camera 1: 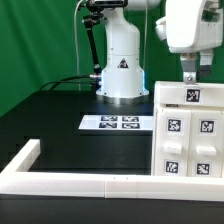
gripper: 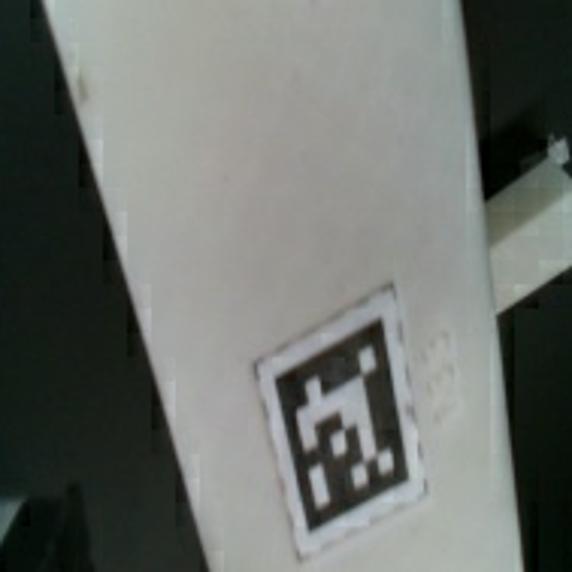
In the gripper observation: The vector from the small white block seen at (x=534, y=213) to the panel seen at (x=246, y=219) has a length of 19.0 cm.
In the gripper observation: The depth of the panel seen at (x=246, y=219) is 7.8 cm.
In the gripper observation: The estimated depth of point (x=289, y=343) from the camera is 8.3 cm.
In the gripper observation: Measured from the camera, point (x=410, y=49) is 7.3 cm away.
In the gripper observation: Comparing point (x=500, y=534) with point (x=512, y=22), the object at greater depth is point (x=512, y=22).
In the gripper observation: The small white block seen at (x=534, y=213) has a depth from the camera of 22.2 cm.
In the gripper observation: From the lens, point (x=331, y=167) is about 7.7 cm away.
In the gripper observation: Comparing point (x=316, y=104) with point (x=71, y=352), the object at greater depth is point (x=71, y=352).
